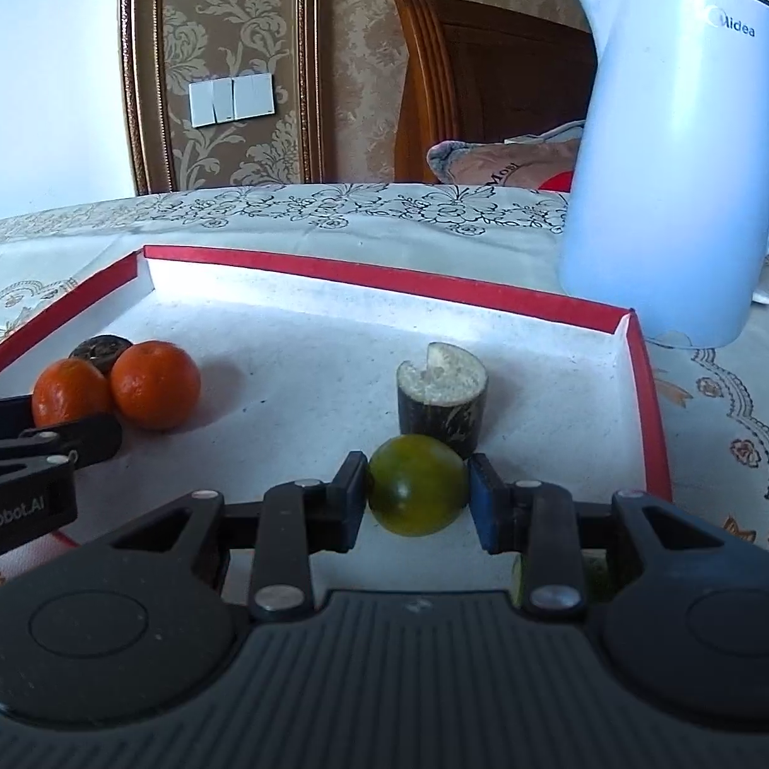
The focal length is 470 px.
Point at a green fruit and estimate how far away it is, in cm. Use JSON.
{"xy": [419, 479], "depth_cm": 12.4}
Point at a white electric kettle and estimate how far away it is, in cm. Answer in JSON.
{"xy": [675, 221], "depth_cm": 23.7}
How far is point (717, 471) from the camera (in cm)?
17.5
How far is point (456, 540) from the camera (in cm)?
15.4
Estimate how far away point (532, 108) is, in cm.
121.9
